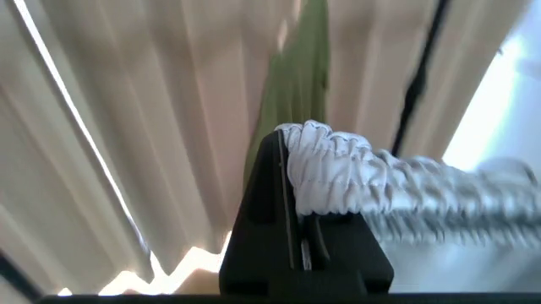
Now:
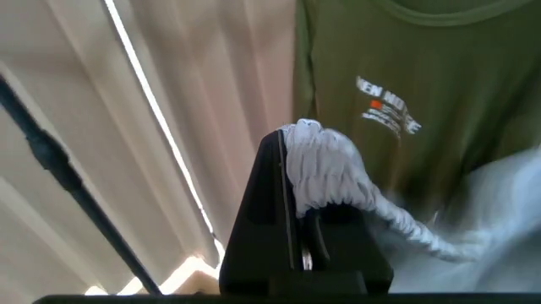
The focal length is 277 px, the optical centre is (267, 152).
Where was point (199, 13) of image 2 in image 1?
[128, 22]
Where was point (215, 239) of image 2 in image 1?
[152, 254]
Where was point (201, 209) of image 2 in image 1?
[135, 227]
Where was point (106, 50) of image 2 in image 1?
[13, 52]
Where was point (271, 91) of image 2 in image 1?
[210, 106]
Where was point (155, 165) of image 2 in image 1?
[78, 179]
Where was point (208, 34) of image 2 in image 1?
[139, 44]
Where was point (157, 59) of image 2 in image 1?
[79, 67]
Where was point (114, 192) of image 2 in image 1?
[26, 208]
